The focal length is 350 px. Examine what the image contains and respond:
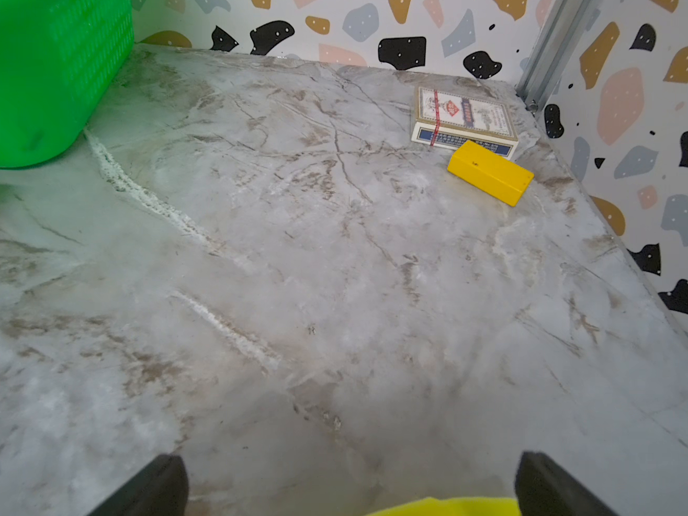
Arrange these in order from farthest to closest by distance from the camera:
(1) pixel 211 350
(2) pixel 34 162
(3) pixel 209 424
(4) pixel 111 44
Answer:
(4) pixel 111 44, (2) pixel 34 162, (1) pixel 211 350, (3) pixel 209 424

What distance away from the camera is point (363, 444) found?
0.153 m

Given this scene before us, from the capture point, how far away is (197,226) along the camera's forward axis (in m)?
0.219

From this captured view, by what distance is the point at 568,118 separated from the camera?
0.385 m

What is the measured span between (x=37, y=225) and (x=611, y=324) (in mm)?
342

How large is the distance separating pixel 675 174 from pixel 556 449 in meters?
0.247

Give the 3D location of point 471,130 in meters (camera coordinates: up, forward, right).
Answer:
(0.098, 0.292, 0.106)

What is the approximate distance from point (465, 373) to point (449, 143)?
19.0cm

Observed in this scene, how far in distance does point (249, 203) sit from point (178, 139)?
0.275 ft

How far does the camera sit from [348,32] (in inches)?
15.24

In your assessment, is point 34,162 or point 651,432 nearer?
point 651,432

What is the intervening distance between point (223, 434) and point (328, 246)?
0.373 ft

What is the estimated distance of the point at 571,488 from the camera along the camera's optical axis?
0.244 feet

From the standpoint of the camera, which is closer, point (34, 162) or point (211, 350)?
point (211, 350)

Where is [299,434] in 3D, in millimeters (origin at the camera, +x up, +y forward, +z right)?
(-72, 153, -20)

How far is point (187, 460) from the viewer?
0.142 meters

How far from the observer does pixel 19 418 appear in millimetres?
145

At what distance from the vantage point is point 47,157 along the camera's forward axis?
227mm

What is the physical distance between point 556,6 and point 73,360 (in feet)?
1.631

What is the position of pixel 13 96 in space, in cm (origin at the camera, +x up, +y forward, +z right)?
(7.8, 19.1, -17.2)

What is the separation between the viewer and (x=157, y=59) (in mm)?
341

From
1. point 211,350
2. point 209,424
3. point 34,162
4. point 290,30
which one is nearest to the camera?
point 209,424

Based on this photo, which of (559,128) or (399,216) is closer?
(399,216)
